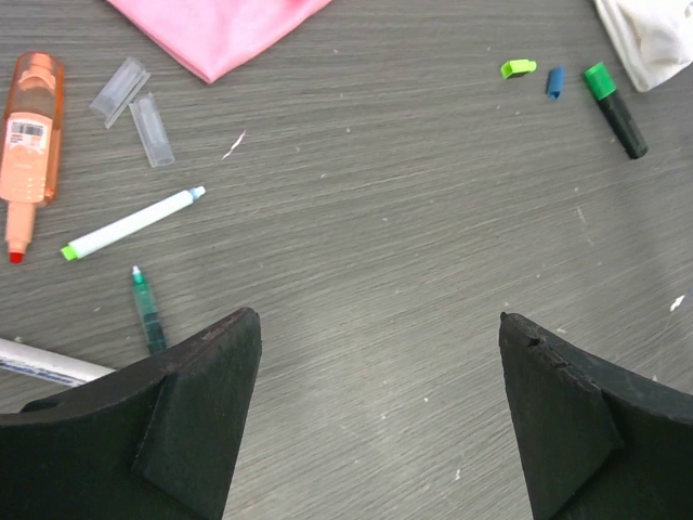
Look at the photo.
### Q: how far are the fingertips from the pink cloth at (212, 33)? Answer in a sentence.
Measured from the fingertips, the pink cloth at (212, 33) is 248 millimeters away.

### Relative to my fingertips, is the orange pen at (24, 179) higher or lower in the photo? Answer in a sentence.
The orange pen at (24, 179) is higher in the photo.

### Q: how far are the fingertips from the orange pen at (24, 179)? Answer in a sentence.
Measured from the fingertips, the orange pen at (24, 179) is 211 millimeters away.

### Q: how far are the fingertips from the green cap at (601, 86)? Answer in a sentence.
Measured from the fingertips, the green cap at (601, 86) is 430 millimeters away.

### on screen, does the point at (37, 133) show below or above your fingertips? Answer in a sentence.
The point at (37, 133) appears above the fingertips in the photo.

